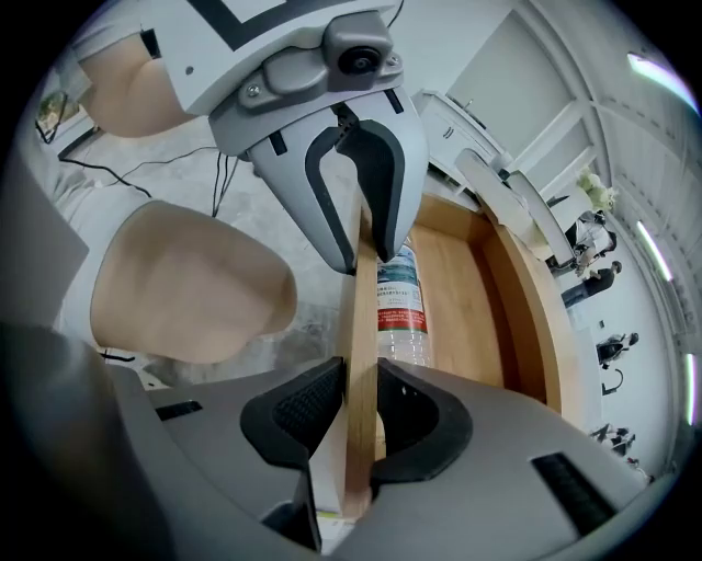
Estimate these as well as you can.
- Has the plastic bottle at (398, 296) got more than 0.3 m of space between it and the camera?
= no
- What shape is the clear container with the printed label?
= It is roughly cylindrical.
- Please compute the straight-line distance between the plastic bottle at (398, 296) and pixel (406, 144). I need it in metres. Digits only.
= 0.108
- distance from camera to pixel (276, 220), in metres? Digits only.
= 0.594
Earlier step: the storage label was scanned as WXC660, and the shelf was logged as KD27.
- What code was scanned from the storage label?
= WXC660
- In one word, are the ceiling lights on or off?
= On
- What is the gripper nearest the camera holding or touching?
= It is gripping the edge of a wooden box or drawer.
